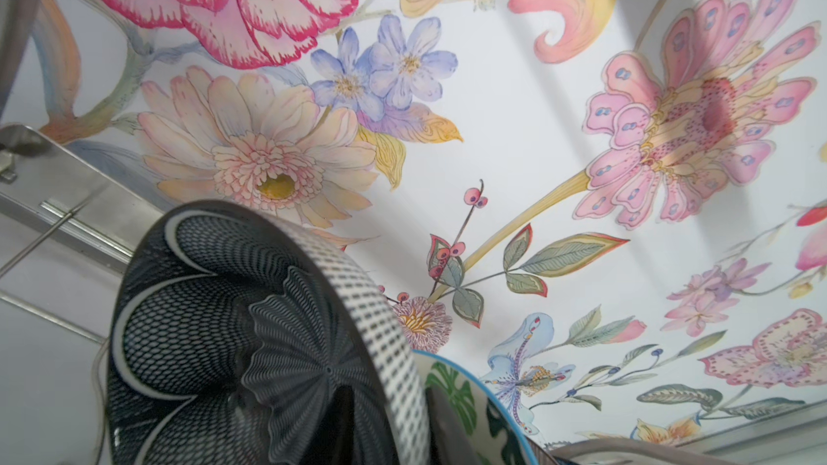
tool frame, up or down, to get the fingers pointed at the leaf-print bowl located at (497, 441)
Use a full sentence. For pointing at the leaf-print bowl located at (497, 441), the required vertical shift in the gripper's frame is down.
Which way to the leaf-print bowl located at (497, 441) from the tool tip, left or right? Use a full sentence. The leaf-print bowl located at (497, 441) lies to the gripper's right.
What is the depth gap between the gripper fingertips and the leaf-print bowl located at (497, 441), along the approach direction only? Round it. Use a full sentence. To be level with the leaf-print bowl located at (497, 441), the gripper must still advance 1 cm.
